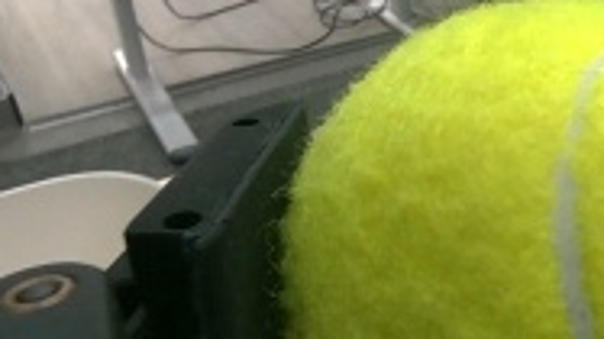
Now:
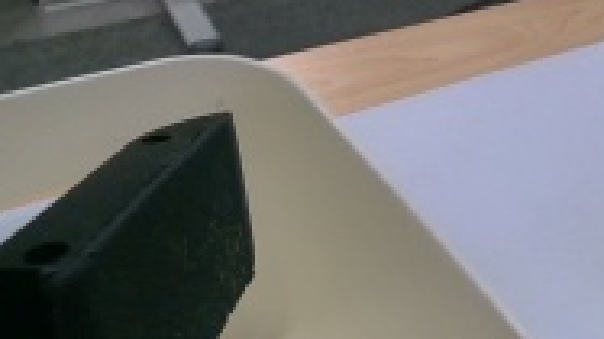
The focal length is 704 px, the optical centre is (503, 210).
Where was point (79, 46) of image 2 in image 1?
[62, 162]
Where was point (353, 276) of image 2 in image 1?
out of view
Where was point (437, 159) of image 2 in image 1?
hidden
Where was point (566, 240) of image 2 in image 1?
hidden
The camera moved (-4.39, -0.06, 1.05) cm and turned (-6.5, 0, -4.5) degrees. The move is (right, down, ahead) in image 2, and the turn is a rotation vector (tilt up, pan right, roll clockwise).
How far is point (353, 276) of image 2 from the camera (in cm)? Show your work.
In image 1: out of view, so can't triangulate
Depth by eye ≈ 23.6 cm
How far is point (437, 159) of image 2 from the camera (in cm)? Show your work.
In image 1: hidden, so can't triangulate
Depth by eye ≈ 42.6 cm
